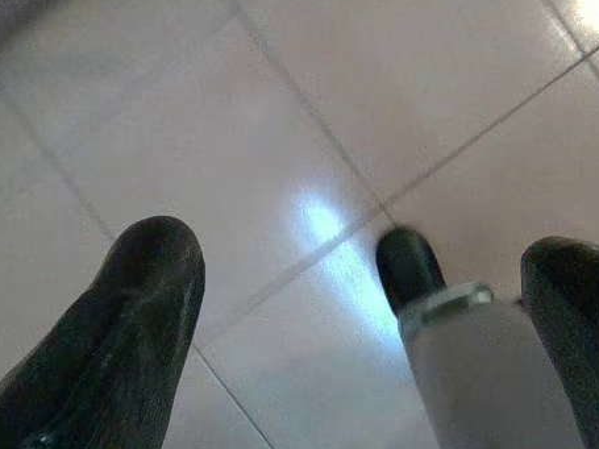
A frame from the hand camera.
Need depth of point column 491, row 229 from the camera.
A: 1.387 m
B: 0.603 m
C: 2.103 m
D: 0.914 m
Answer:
B
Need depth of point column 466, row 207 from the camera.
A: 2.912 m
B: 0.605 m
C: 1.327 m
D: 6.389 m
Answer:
B
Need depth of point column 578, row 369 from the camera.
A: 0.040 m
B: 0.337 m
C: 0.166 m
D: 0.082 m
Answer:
D
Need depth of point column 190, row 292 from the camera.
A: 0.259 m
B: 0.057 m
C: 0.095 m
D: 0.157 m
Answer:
C
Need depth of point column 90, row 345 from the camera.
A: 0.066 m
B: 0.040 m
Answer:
A
